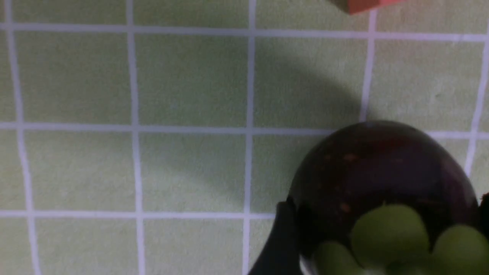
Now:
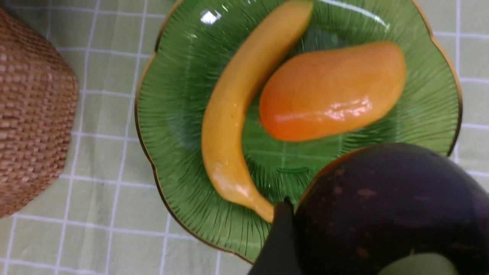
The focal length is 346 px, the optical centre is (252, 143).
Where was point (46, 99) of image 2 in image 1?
out of view
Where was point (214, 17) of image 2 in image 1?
out of view
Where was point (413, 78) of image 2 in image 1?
out of view
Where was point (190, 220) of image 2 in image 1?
out of view
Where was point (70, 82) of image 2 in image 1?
out of view
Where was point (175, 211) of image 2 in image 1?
out of view
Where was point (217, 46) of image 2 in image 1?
out of view
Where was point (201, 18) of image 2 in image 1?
out of view
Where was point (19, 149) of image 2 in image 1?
out of view
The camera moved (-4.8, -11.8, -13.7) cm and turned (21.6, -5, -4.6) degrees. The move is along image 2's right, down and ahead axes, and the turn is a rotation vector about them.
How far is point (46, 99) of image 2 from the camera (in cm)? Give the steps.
Match in image 1: out of view, so can't triangulate
Estimated depth ≈ 28.9 cm
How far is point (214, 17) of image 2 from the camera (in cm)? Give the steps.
Match in image 1: out of view, so can't triangulate
Estimated depth ≈ 29.5 cm
